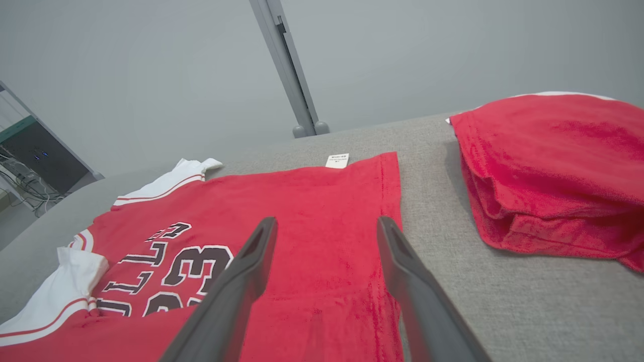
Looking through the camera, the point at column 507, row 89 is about twenty-two inches away.
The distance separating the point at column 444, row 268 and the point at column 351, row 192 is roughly four inches.
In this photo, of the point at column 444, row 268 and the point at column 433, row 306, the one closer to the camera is the point at column 433, row 306.
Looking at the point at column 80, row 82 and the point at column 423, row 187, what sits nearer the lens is the point at column 423, row 187.
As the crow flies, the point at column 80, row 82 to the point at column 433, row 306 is forty-four inches.
